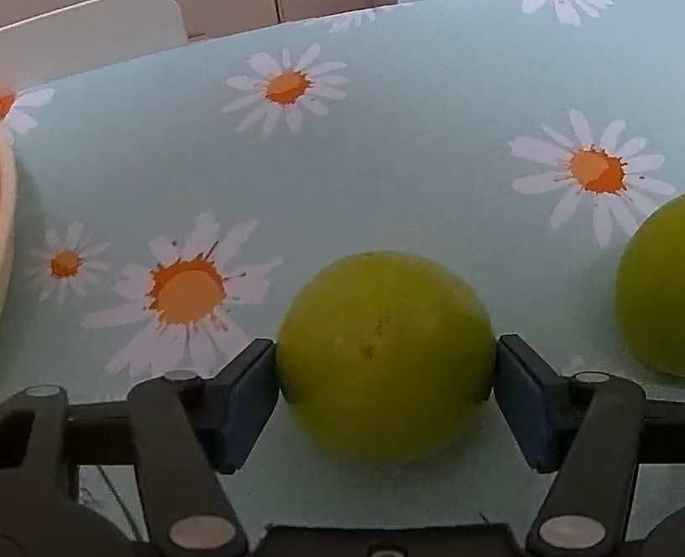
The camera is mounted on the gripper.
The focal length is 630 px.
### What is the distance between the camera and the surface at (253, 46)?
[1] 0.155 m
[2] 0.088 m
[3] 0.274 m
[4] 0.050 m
[3]

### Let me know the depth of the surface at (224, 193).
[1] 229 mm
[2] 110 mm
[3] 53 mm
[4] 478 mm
[1]

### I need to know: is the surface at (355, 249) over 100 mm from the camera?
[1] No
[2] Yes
[2]

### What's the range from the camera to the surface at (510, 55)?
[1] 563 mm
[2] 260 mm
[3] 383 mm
[2]

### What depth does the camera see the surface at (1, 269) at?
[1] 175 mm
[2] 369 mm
[1]

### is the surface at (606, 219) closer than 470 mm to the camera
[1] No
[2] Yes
[2]

